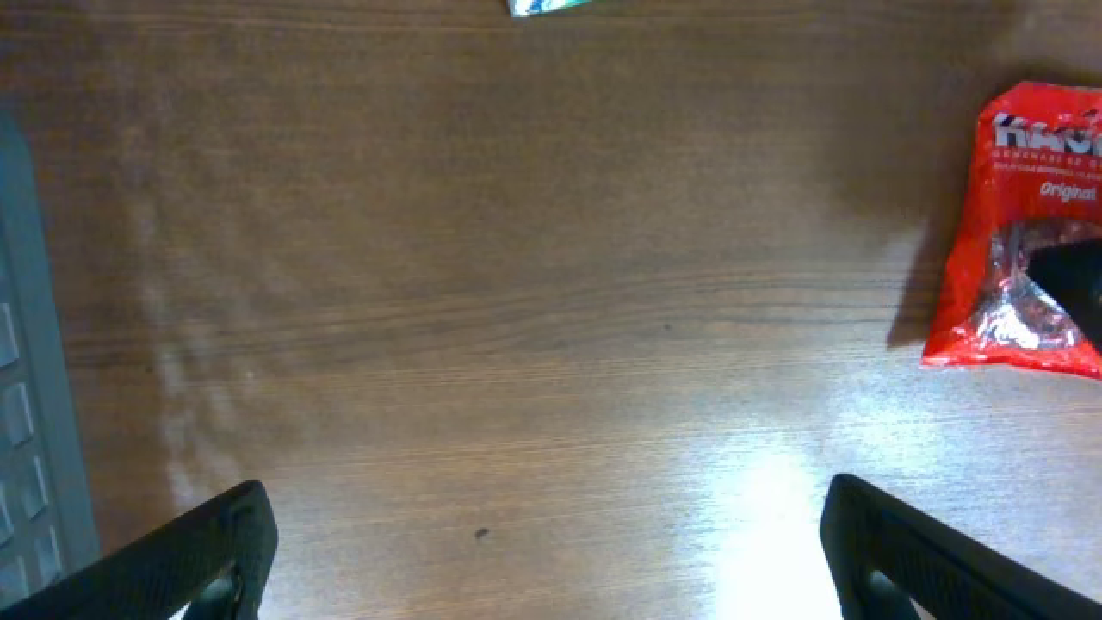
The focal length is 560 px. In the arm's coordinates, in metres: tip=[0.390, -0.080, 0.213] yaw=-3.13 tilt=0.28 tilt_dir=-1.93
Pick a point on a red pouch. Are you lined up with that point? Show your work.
Red pouch: at (1030, 205)
Spot straight below the gripper: (508, 294)
Error right in the picture ≈ 0.289 m
Error up in the picture ≈ 0.053 m
Picture right, in the arm's axes = (cos(yaw), sin(yaw)) = (cos(-3.13), sin(-3.13)) = (-1.000, -0.012)
Picture up, in the arm's axes = (-sin(yaw), cos(yaw)) = (0.012, -1.000)
Move = error right · picture right + error up · picture up = 0.289 · (-1.000, -0.012) + 0.053 · (0.012, -1.000) = (-0.288, -0.056) m
Goal = tip + move = (0.390, -0.080) + (-0.288, -0.056) = (0.102, -0.136) m
Length of the move = √((-0.288)² + (-0.056)²) = 0.293 m
Lined up (within 0.02 m)? 0.293 ≥ 0.02, so no
